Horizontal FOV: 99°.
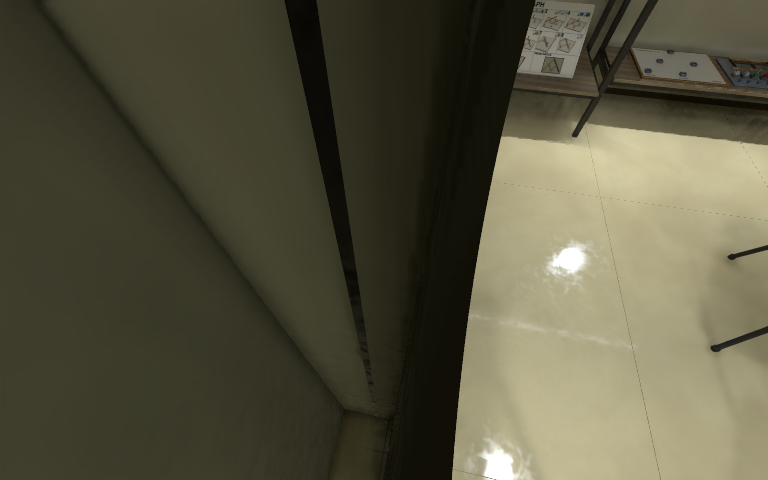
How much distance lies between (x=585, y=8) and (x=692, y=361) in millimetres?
1532

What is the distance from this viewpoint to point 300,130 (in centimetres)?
15.1

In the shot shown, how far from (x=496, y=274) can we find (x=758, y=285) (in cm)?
102.3

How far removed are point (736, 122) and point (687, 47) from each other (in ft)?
1.746

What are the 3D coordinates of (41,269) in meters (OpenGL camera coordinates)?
(-0.146, -0.013, -0.141)

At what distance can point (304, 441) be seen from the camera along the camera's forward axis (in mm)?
627

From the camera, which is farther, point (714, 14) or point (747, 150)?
point (747, 150)

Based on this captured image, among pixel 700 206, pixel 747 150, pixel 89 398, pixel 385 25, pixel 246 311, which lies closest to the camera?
pixel 385 25

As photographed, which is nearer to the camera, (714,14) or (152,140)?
(152,140)

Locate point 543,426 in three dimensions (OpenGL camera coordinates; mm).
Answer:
(499, -583, -1033)

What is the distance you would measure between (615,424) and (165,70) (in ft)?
4.514

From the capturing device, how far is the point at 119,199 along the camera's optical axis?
17.1 cm

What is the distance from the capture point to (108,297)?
0.570ft

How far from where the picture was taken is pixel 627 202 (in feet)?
5.061

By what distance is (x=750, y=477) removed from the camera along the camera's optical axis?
0.959 metres

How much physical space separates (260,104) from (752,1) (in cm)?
253.2

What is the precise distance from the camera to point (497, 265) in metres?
1.356

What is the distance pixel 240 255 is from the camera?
27.3cm

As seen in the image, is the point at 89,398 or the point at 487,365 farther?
the point at 487,365

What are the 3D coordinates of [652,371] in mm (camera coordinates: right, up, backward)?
(913, -447, -1123)

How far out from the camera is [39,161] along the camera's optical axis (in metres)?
0.133

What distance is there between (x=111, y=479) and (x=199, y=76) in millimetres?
233

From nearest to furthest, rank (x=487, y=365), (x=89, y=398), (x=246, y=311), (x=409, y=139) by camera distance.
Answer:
(x=409, y=139) < (x=89, y=398) < (x=246, y=311) < (x=487, y=365)
